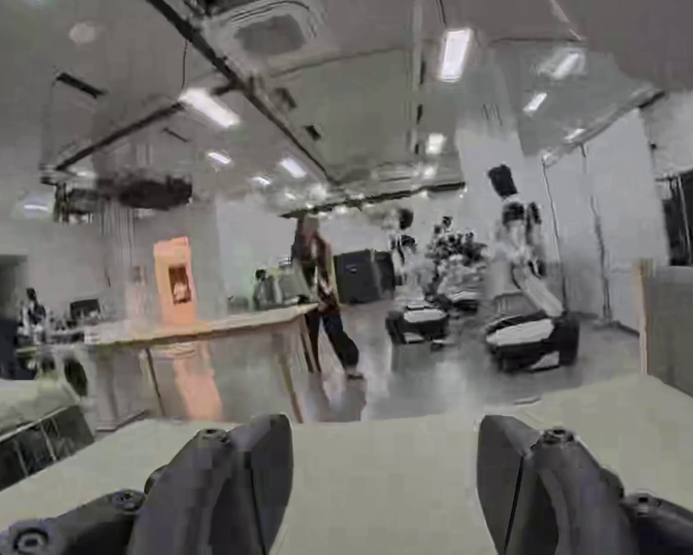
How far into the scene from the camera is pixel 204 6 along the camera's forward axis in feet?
12.77

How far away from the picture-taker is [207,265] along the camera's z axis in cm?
726.4

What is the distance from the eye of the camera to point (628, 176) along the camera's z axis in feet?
6.50

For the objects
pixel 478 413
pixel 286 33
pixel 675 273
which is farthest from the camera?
pixel 286 33

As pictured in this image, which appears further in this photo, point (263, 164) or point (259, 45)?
point (263, 164)

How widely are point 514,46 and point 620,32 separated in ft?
21.95

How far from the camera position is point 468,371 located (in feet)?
8.54

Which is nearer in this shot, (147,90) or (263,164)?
(147,90)

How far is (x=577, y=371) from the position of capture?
194.3 centimetres

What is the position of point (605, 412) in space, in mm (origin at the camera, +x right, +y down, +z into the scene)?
(677, 366, 686)

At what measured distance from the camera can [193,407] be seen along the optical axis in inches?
113.36

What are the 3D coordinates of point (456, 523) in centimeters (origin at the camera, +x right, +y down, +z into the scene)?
(18.7, 45.0, 49.6)

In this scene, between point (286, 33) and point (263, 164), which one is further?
point (263, 164)

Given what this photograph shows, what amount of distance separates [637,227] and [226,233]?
293.37 inches

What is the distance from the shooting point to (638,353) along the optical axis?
72.58 inches

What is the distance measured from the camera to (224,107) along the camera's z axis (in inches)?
166.54

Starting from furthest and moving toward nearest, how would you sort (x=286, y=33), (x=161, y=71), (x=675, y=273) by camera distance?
(x=161, y=71), (x=286, y=33), (x=675, y=273)

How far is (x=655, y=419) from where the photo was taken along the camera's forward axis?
1.811 ft

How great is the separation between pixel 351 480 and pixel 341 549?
0.23m

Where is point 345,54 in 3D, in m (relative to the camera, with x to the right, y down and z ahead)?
(-0.119, -4.253, 5.674)

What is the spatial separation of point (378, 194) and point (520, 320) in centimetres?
706.8

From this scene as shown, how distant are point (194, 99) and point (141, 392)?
348.2 cm

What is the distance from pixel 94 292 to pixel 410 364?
7288mm
